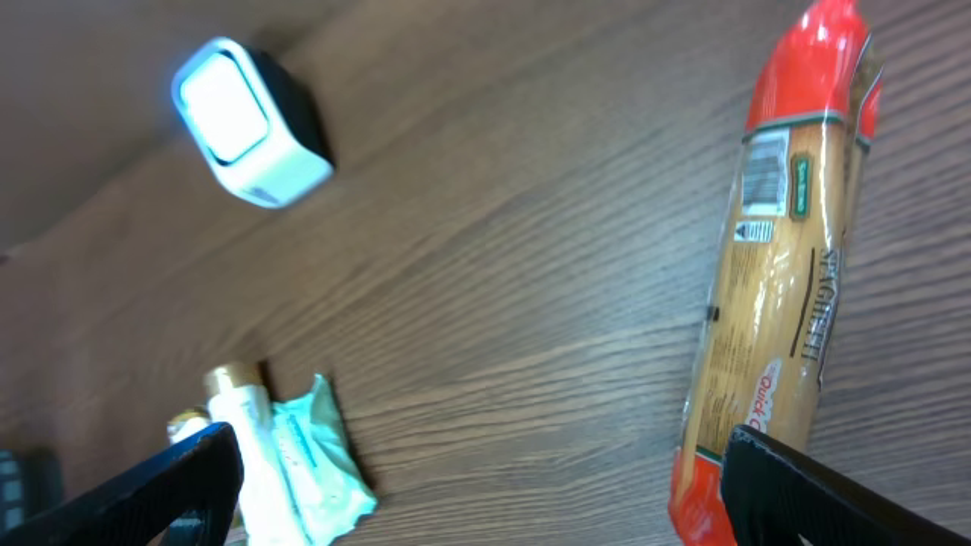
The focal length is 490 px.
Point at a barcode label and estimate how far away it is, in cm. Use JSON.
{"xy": [766, 161], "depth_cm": 25.9}
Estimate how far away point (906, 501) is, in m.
0.261
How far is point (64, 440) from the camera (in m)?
0.633
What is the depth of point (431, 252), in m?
0.410
